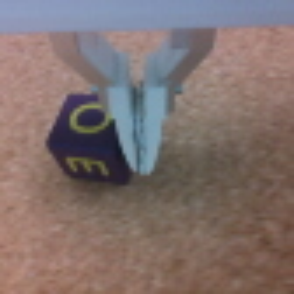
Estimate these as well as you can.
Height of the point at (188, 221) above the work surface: 0.0 cm.
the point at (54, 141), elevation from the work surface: 3.9 cm.
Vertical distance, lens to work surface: 17.2 cm.
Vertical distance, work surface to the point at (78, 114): 4.1 cm.
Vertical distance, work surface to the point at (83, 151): 3.8 cm.
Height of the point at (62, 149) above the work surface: 3.6 cm.
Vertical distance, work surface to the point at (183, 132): 0.0 cm.
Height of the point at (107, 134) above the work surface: 4.1 cm.
